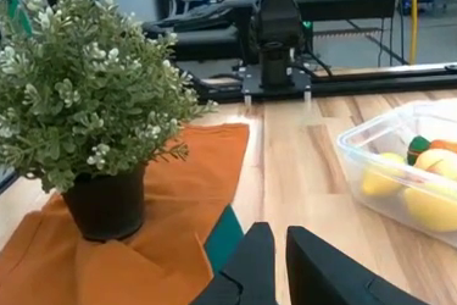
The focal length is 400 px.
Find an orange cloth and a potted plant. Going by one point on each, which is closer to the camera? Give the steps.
Orange cloth: at (59, 278), depth ≈ 33.2 cm
Potted plant: at (85, 101), depth ≈ 27.0 cm
Comparison: 27.0 < 33.2
Closer: potted plant
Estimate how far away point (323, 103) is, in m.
0.690
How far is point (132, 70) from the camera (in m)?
0.288
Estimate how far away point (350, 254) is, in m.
0.341
